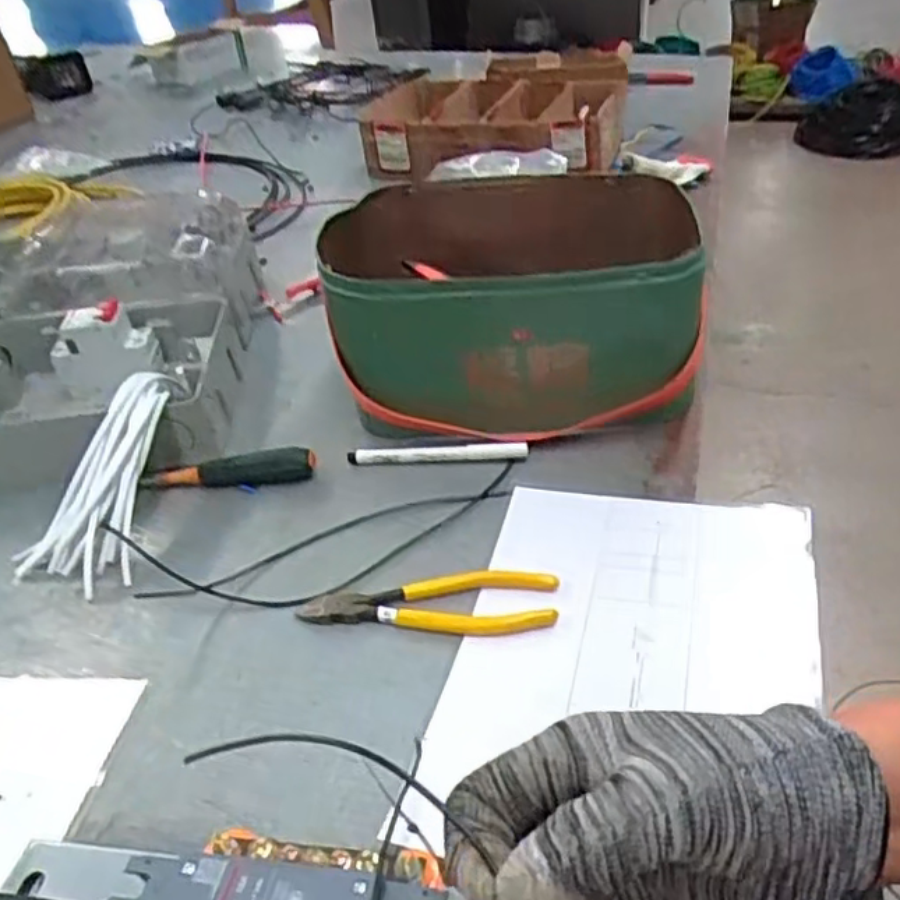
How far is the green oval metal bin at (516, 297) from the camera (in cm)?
70.8
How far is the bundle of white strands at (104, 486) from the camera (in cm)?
59.2
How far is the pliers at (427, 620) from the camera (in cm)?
52.3
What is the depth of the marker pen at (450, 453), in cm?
63.9
